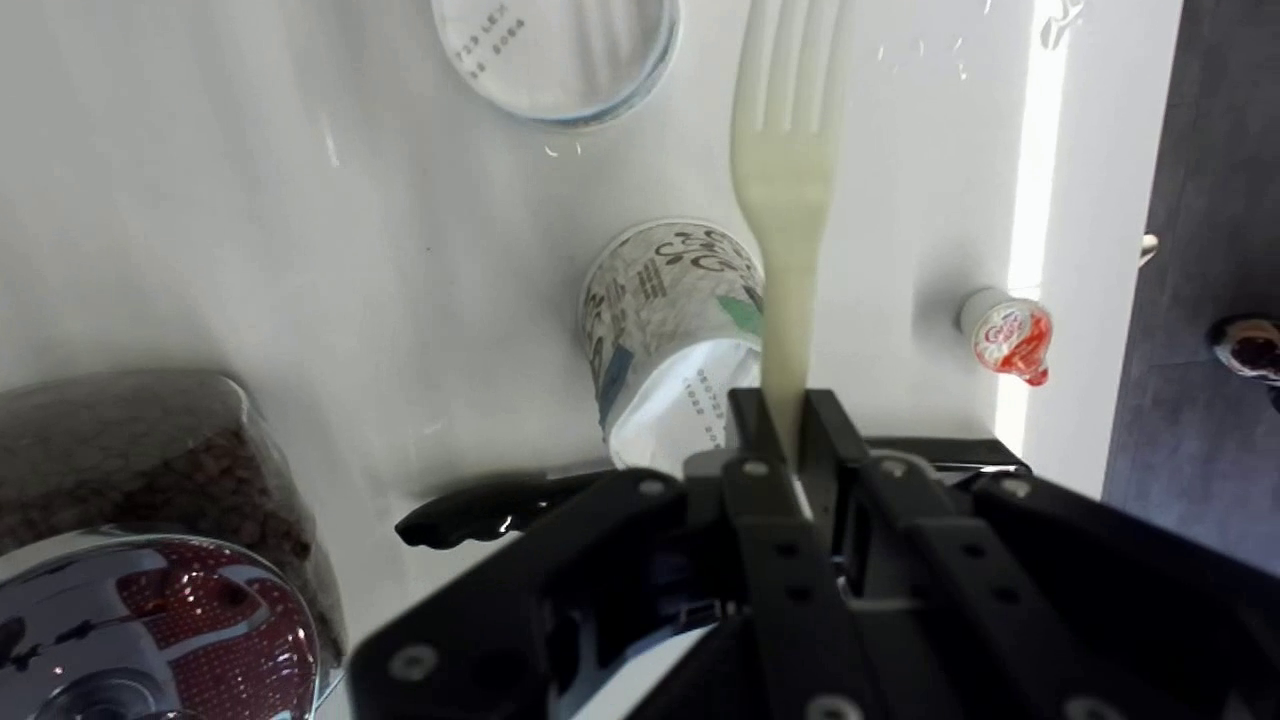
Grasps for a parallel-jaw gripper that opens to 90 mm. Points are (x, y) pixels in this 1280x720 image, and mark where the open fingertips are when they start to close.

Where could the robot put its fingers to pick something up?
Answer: [[952, 370], [1035, 273]]

